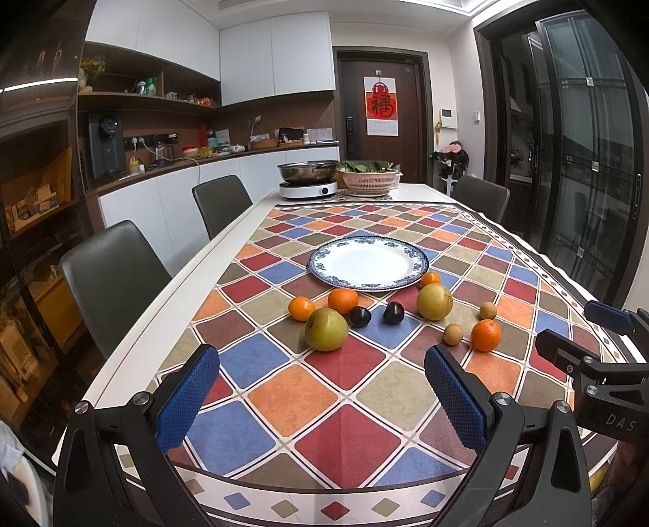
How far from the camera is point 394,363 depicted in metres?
0.26

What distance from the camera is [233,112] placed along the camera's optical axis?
6.548ft

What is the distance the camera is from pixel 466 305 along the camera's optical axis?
331mm

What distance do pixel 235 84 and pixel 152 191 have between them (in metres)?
1.48

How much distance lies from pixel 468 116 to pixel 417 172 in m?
0.89

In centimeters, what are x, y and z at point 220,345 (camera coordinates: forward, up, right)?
(29.6, -9.1, -13.2)

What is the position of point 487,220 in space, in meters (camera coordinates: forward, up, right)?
(0.692, 0.185, 0.560)

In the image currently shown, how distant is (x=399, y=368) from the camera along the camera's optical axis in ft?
0.82

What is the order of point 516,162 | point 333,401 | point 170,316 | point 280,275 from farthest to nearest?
point 516,162 > point 280,275 > point 170,316 > point 333,401

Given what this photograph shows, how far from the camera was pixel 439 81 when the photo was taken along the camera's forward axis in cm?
175.9

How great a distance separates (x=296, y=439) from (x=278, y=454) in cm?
2.2

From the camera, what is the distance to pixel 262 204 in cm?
100.5

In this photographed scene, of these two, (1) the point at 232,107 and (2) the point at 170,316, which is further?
(1) the point at 232,107

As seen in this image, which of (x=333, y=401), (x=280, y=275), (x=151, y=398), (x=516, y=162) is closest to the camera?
(x=151, y=398)

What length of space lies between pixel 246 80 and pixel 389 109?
4.761 feet

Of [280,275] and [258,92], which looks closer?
[280,275]

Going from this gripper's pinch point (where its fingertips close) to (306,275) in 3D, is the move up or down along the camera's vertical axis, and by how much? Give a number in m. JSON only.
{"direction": "up", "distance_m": 0.035}

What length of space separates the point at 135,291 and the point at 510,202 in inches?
102.09

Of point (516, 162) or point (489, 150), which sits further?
point (516, 162)

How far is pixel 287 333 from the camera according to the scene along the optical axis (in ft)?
1.03

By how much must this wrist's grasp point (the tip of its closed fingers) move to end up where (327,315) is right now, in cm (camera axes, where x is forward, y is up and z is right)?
(13.9, -0.9, 0.7)

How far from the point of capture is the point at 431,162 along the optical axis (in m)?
2.21

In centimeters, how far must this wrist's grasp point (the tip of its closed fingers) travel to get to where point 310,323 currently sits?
14.4

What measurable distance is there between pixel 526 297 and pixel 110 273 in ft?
3.54

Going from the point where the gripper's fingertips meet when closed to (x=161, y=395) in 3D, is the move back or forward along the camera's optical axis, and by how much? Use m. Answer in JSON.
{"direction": "back", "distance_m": 0.067}

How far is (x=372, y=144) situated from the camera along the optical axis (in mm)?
2321

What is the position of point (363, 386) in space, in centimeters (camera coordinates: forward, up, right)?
(23.5, -11.3, 4.2)
